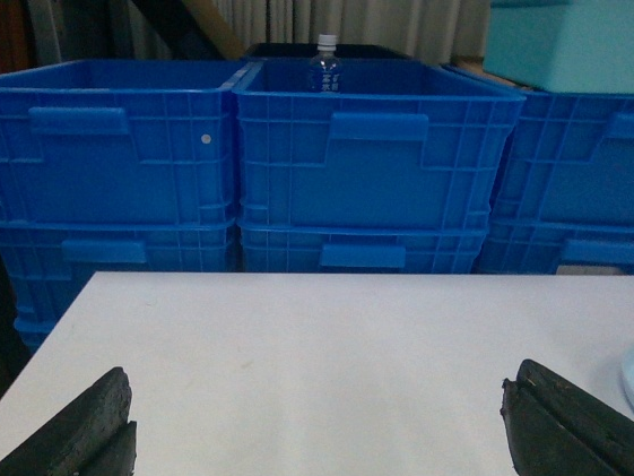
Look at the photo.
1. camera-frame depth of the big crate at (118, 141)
approximately 50.1 cm
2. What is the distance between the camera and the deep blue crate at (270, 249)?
approximately 58.0 cm
